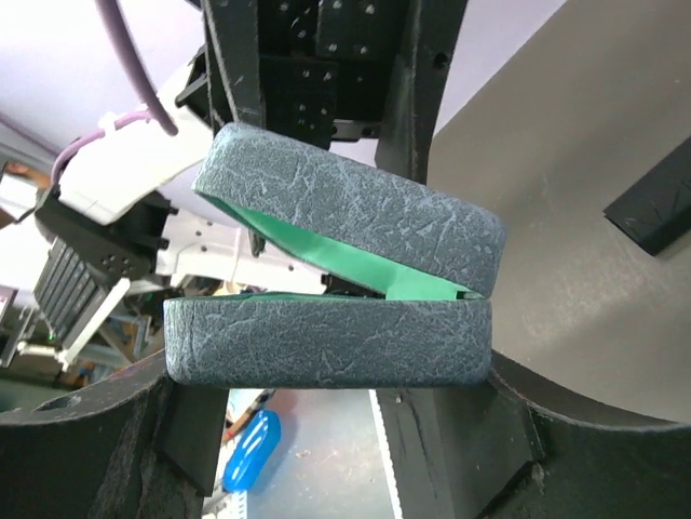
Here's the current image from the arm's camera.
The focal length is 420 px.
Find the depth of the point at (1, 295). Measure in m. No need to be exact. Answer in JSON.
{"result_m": 2.86}

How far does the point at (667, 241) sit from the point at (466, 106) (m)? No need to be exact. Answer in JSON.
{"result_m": 0.39}

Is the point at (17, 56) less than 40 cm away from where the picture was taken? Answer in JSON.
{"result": false}

